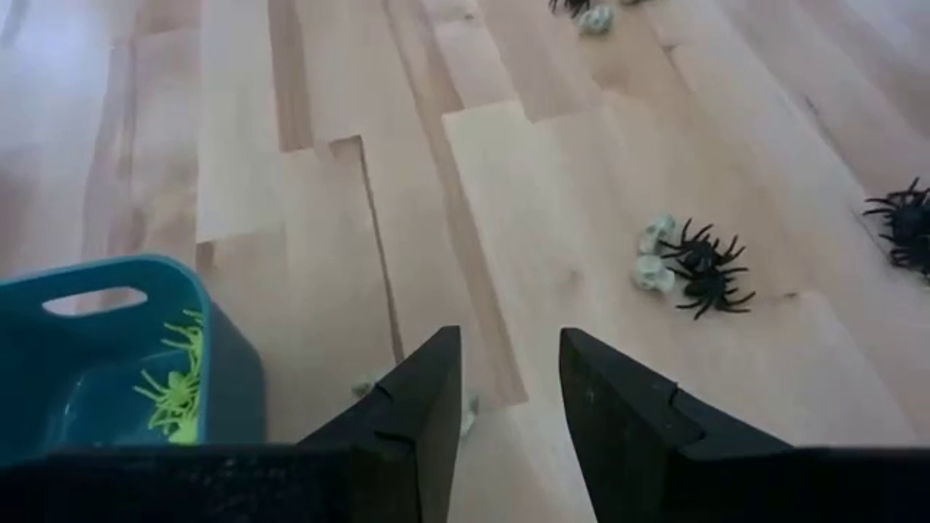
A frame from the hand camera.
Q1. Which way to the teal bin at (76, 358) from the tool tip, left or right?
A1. Left, as far as I can tell.

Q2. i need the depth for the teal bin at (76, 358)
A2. 18.2 cm, roughly.

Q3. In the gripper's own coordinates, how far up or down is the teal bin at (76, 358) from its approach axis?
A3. Around 4.1 cm down, I think.

